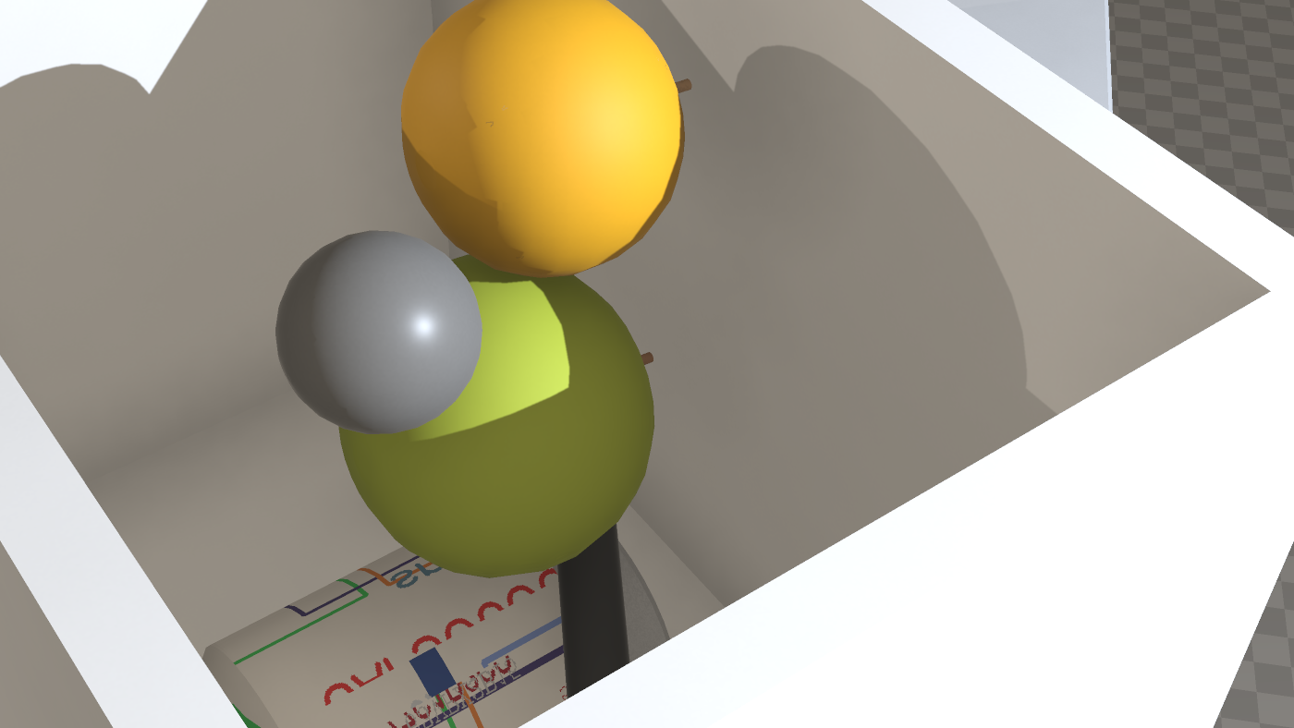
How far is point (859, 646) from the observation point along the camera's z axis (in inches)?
9.51

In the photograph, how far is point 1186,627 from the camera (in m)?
0.32

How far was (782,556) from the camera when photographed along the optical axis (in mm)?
471

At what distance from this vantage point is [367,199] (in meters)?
0.54

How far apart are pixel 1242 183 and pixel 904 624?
5.608ft

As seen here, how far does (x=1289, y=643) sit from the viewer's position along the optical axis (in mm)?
1428

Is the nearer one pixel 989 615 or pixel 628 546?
pixel 989 615

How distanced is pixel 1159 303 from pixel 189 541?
12.40 inches

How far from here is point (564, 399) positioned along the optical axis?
0.37m

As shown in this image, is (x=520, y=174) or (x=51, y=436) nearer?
(x=51, y=436)

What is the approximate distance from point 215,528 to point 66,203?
109 millimetres

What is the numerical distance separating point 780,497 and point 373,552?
0.438 feet

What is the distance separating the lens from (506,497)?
1.211 ft

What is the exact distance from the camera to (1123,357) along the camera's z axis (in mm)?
326

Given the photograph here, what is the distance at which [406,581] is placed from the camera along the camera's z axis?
0.42 m

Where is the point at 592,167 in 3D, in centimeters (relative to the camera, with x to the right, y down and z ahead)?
(-1.1, -3.8, 34.9)

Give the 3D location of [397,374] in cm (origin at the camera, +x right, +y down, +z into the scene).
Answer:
(-4.6, 0.2, 33.4)

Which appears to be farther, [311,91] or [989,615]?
[311,91]

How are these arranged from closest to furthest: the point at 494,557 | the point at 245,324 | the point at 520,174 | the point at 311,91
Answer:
the point at 520,174 < the point at 494,557 < the point at 311,91 < the point at 245,324

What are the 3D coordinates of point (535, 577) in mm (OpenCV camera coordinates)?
(-26, 51, 426)

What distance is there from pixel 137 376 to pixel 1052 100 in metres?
0.31

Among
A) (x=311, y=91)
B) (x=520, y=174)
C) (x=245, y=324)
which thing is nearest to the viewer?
(x=520, y=174)

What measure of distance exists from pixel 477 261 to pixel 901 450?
0.10 m
